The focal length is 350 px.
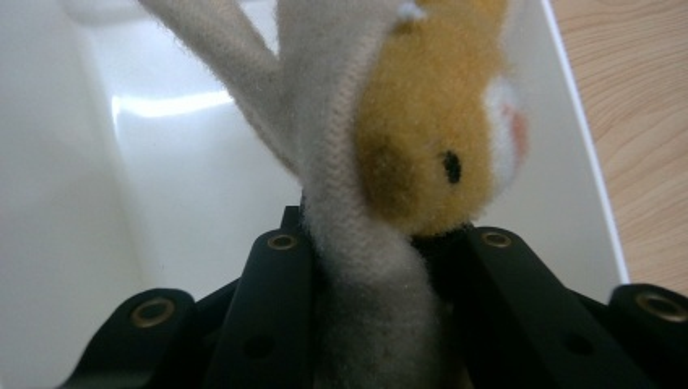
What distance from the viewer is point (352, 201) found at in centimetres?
7.2

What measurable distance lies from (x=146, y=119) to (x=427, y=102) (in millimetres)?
180

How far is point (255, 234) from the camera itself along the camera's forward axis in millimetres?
200

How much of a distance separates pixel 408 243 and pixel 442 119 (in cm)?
2.8

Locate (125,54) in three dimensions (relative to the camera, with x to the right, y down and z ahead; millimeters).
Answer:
(-121, -78, 193)

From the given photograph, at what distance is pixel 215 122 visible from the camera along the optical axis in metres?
0.20

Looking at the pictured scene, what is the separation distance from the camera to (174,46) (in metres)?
0.20

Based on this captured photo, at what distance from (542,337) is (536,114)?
23.4cm

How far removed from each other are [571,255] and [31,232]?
32.1cm

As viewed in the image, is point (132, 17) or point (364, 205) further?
point (132, 17)

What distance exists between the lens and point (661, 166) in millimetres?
263

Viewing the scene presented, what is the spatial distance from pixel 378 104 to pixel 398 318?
0.145 ft

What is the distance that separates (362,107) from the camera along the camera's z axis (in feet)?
0.23

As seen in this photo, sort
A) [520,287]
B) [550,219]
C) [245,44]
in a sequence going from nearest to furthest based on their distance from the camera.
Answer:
1. [520,287]
2. [245,44]
3. [550,219]

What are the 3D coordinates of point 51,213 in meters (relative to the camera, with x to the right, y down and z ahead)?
(-0.149, 0.009, 0.177)

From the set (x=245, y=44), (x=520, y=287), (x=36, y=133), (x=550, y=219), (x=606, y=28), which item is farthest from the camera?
(x=606, y=28)

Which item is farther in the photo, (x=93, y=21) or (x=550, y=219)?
(x=550, y=219)

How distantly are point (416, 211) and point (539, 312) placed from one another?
0.03 metres

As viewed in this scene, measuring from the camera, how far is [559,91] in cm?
25.1

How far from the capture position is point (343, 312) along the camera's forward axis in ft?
0.25

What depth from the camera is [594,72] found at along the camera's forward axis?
10.18 inches

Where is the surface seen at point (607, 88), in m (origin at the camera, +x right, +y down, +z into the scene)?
(0.196, -0.079, 0.260)

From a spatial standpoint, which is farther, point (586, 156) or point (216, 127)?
point (586, 156)
